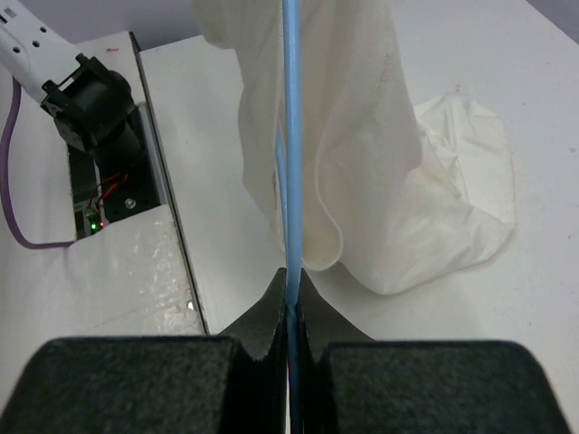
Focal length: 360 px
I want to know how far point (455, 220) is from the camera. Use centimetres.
40.4 centimetres
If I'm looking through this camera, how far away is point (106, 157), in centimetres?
46.4 centimetres
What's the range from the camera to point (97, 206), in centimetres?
48.0 centimetres
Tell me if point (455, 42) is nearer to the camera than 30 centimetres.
no
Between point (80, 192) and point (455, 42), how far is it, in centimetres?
65.0 centimetres
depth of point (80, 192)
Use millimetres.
493 millimetres
